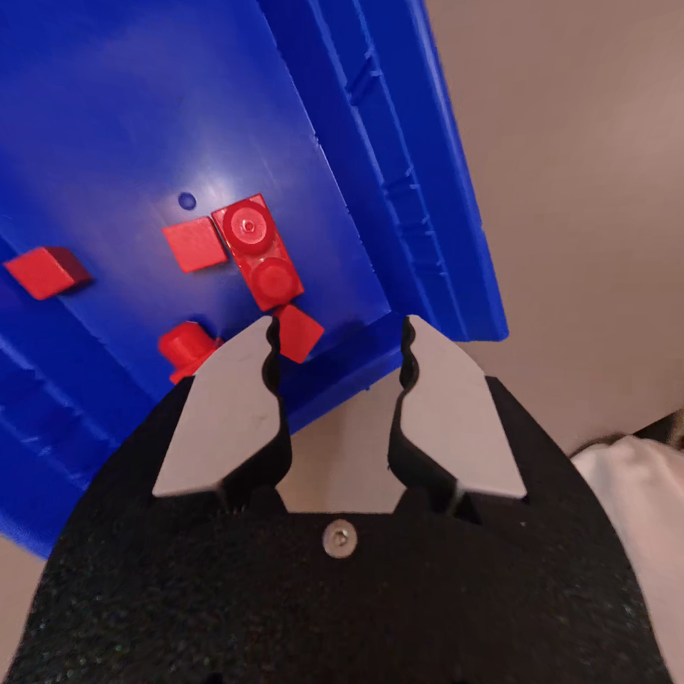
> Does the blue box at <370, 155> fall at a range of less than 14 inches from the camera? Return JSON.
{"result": true}
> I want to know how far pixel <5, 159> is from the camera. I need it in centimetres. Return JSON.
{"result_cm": 14.4}
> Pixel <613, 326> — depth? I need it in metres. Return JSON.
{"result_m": 0.327}
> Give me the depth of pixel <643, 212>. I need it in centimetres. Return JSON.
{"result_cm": 29.3}
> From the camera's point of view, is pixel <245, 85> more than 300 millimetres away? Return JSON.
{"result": false}
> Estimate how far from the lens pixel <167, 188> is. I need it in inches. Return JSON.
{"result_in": 6.6}
